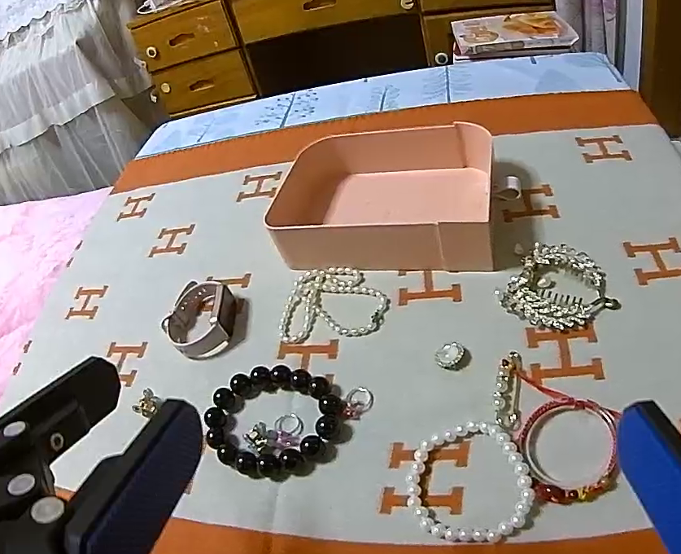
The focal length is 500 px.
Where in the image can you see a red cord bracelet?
(570, 452)

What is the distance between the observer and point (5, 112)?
1.410m

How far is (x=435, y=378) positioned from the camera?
0.305m

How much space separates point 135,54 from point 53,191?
602 millimetres

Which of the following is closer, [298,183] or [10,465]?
[10,465]

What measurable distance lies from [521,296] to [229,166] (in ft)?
1.244

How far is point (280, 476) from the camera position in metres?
0.288

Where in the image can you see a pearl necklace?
(329, 309)

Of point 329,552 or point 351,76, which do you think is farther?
point 351,76

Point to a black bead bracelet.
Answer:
(272, 424)

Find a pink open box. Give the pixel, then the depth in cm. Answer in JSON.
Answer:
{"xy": [382, 204], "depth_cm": 43.3}

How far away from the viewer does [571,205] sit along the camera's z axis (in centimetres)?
37.0

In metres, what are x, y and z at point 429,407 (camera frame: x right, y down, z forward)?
(0.052, 0.080, 0.292)

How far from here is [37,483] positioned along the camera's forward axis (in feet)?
0.284

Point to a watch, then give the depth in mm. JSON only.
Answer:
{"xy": [203, 322], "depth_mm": 400}

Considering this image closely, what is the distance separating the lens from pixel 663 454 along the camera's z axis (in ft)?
0.259

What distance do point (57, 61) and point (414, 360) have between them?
1.508m

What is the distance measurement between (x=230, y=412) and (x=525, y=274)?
225 millimetres

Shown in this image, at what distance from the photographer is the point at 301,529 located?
260 millimetres

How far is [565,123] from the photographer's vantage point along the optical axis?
448mm

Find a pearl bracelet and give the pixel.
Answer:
(469, 481)

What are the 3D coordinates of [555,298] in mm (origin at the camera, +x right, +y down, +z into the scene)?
(144, 15, 314)
